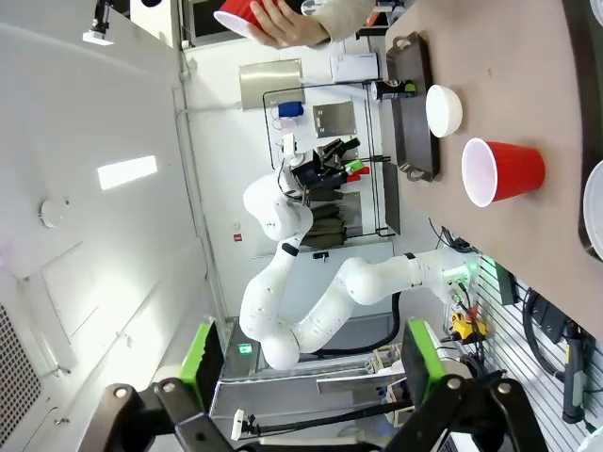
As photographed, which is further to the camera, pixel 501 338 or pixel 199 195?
pixel 199 195

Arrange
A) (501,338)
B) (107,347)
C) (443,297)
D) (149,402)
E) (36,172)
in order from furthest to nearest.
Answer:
(107,347) → (36,172) → (443,297) → (501,338) → (149,402)

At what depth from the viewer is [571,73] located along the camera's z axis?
30.2cm

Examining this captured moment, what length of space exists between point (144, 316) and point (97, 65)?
6.399 feet

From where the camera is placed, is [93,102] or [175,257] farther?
[175,257]

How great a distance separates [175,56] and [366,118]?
224.8 centimetres

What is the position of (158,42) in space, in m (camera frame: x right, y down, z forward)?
(-1.492, -1.980, 2.944)

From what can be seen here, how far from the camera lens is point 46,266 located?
1.44 metres

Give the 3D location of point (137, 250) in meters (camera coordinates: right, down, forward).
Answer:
(-1.298, 0.142, 2.465)

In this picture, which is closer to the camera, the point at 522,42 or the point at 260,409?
the point at 522,42

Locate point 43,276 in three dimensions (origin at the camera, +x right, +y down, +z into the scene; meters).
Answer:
(-1.345, 0.226, 1.405)

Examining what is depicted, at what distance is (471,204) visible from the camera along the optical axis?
66.5 cm

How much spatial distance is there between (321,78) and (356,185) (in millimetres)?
1292

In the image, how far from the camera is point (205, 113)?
11.604ft

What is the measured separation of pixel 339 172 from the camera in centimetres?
78.6

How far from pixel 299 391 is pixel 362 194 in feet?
8.30

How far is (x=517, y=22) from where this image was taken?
1.218 ft

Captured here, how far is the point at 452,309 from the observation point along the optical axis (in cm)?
105.4

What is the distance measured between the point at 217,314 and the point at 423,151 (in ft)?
12.48

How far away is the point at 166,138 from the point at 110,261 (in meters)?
1.59

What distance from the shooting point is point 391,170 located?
12.443 feet

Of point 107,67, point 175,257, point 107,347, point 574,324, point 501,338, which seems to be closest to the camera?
point 574,324

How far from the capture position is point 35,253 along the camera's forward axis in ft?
4.47
